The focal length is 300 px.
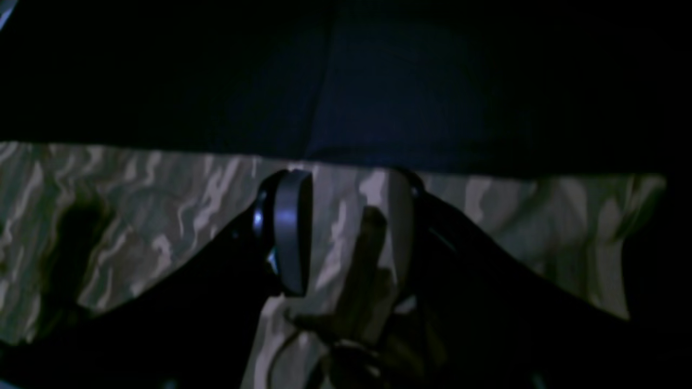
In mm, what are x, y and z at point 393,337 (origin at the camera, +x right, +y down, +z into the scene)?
(33, 101, 208)

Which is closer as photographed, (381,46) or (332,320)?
(332,320)

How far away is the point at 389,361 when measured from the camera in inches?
7.98

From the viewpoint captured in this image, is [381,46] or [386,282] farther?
[381,46]

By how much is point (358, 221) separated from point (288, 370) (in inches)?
4.75

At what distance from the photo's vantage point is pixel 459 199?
0.23 metres

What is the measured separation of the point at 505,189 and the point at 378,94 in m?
0.14

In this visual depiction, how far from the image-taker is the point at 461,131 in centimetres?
26.5

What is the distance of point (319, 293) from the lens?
229 millimetres

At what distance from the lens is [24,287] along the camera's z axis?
0.26m

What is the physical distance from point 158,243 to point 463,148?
0.28 m

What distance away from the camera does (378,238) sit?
0.24m

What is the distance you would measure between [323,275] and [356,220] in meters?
0.05

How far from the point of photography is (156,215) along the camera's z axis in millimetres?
263

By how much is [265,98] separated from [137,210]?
0.16 meters

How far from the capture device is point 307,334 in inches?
8.64

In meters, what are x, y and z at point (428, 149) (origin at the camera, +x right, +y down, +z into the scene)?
(0.072, -0.040, 0.262)

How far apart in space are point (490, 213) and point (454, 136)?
0.259ft

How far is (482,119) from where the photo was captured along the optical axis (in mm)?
267

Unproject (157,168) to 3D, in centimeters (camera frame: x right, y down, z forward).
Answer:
(-18.0, -2.5, 28.1)

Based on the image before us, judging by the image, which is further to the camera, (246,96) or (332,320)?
(246,96)
